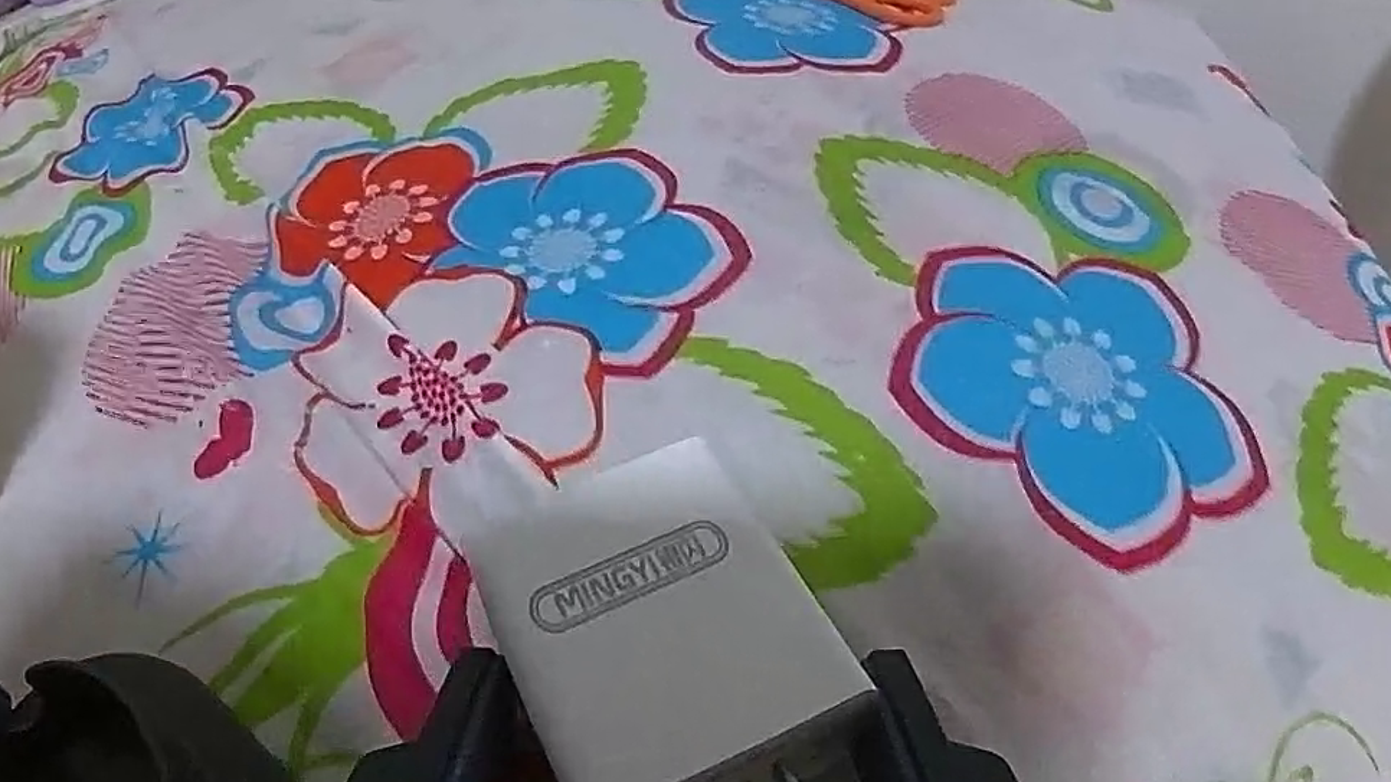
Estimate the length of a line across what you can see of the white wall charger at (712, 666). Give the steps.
Actual size ~ 3.8 cm
Edges: (543, 744), (826, 615)
Size in pixels = sqrt((826 - 543)**2 + (744 - 615)**2) = 311 px
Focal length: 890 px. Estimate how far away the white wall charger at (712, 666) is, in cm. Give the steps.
Distance = focal length * actual size / size in pixels = 890 * 3.8 / 311 = 10.9 cm
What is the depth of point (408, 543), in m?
0.14
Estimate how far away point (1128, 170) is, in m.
0.22
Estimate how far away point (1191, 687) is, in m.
0.12
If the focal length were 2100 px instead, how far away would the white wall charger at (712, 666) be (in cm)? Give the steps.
Distance = focal length * actual size / size in pixels = 2100 * 3.8 / 311 = 25.7 cm
